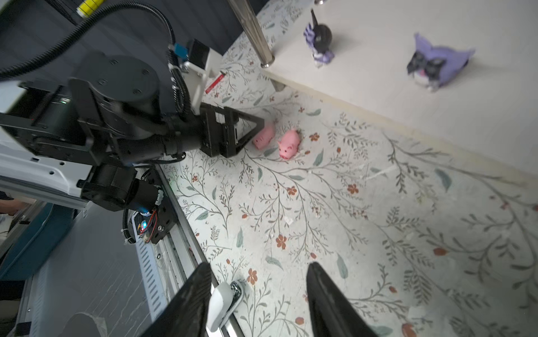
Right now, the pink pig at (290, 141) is 9.6 in from the gripper tips.
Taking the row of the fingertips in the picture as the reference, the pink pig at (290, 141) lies above it.
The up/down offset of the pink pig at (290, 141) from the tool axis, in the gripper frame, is 0.9 in down.
